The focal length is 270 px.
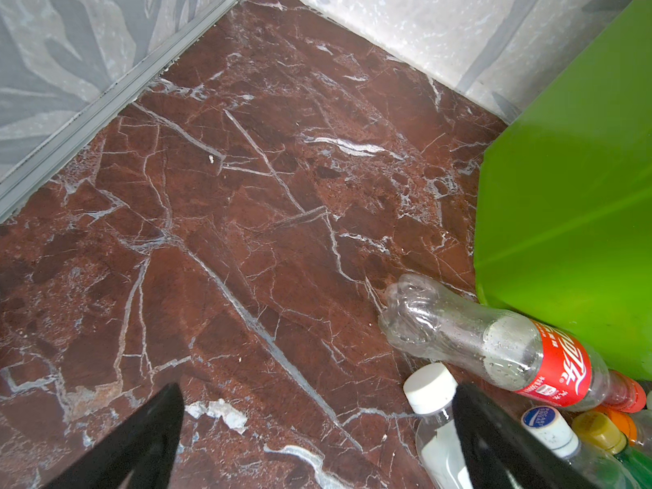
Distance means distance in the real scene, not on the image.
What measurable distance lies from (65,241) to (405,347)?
28.4 cm

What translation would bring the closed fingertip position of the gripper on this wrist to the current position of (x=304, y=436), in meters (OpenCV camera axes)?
(-0.014, 0.089, 0.118)

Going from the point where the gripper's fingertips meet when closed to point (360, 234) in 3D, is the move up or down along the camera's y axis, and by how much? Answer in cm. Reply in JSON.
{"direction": "up", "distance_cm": 6.0}

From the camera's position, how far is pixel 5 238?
205mm

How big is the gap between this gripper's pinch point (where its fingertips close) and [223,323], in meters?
0.155

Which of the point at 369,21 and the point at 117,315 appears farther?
the point at 369,21

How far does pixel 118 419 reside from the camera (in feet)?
0.612

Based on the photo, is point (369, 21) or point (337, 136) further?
point (369, 21)

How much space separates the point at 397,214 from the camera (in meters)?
0.310

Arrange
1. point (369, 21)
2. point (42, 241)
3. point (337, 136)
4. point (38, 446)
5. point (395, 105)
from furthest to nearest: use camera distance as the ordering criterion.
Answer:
point (369, 21)
point (395, 105)
point (337, 136)
point (42, 241)
point (38, 446)

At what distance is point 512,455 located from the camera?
2.67 inches

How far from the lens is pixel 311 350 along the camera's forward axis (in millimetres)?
236

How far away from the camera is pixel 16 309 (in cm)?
19.3

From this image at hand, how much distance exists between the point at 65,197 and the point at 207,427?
21.2cm

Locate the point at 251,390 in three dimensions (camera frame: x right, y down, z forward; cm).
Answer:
(-5.9, 10.7, 21.4)

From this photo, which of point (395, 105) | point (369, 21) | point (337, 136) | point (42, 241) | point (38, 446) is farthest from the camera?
point (369, 21)

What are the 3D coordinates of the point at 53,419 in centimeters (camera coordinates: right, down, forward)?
(-18.1, 10.9, 17.8)

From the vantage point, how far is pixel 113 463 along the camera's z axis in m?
0.063

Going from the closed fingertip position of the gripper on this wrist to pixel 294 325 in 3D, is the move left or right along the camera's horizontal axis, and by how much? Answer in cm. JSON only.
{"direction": "left", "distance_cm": 2.5}

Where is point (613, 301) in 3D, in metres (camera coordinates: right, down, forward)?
(0.216, 0.040, 0.212)

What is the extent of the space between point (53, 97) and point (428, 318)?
1.357 feet

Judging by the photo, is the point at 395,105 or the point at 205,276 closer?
the point at 205,276

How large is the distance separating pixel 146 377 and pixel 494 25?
1.781ft

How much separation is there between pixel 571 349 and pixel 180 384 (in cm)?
31.1

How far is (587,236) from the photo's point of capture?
202mm

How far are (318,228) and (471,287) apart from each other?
6.95 inches

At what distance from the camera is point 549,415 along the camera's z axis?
0.228m
